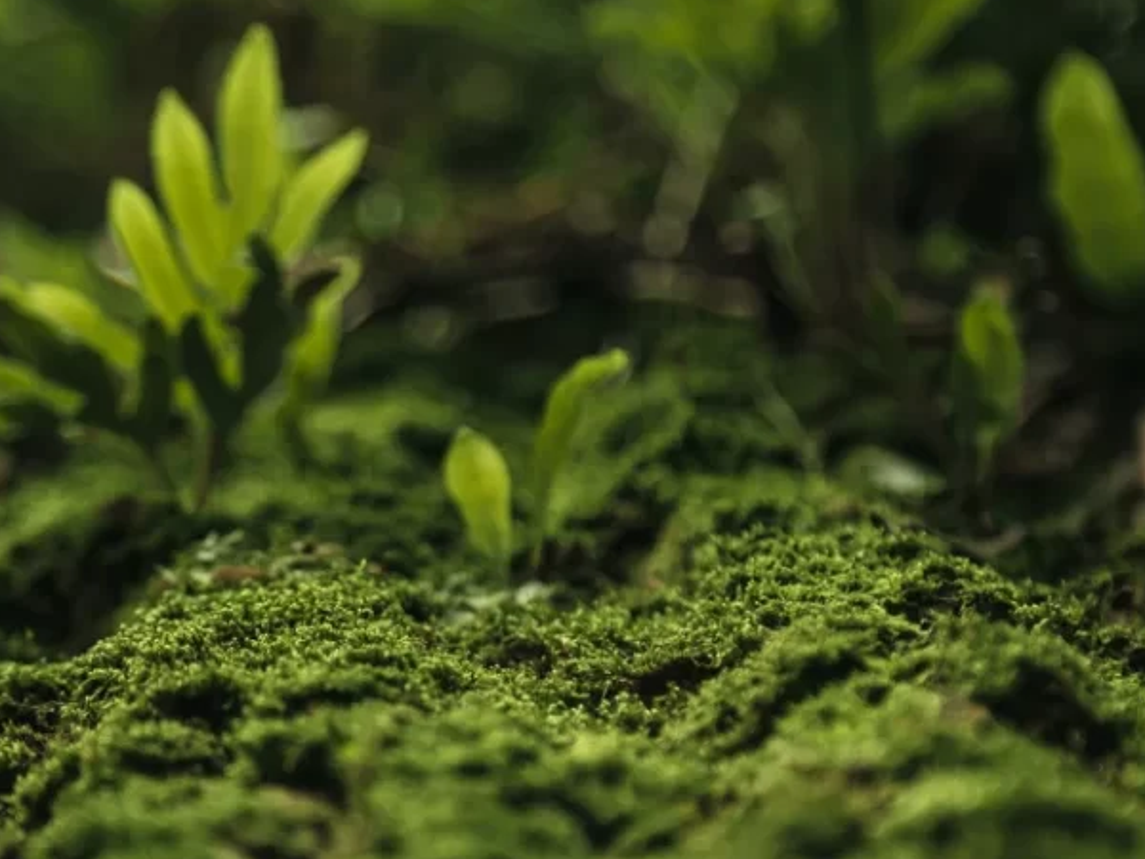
Seen from the camera, the spot at x=27, y=176 lies further off than the spot at x=596, y=262 by about 0.065 metres.
The small sprout at x=184, y=293 sits 0.197 metres from the camera.
The camera is separated from the dark green leaf at x=1100, y=180 by 0.216 metres.
The spot at x=352, y=747 and the spot at x=735, y=256 differ in depth, and the closer of them is the spot at x=352, y=747.
Between the small sprout at x=184, y=293 and the dark green leaf at x=1100, y=180, the distance is 0.099 metres.
